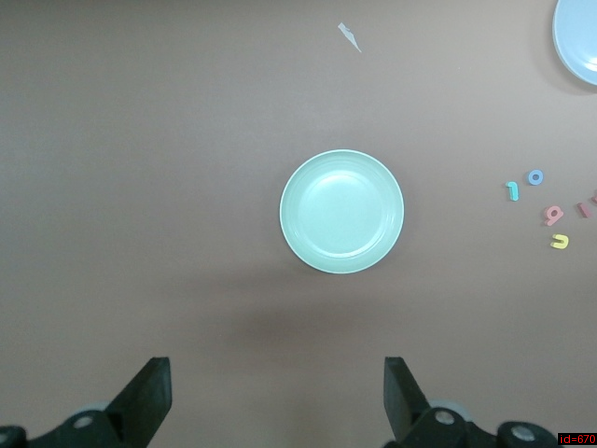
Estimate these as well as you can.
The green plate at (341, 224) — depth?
about 59.5 cm

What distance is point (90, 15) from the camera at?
about 55.4 cm

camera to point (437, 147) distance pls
about 59.1 cm

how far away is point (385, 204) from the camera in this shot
about 58.7 cm

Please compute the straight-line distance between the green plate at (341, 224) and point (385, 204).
about 7.8 cm

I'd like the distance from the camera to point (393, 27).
about 56.7 cm

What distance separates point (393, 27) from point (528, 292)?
about 49.9 cm

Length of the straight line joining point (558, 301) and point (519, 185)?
about 21.9 cm

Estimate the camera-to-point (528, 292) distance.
about 62.3 cm

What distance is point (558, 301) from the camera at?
about 62.6 cm

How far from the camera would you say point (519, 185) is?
about 60.1 cm

